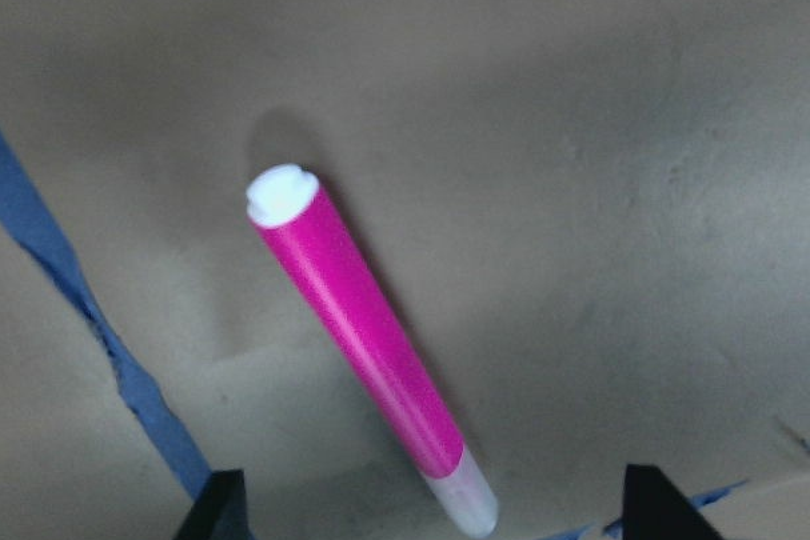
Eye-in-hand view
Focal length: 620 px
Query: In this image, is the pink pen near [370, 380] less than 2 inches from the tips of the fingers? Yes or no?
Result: yes
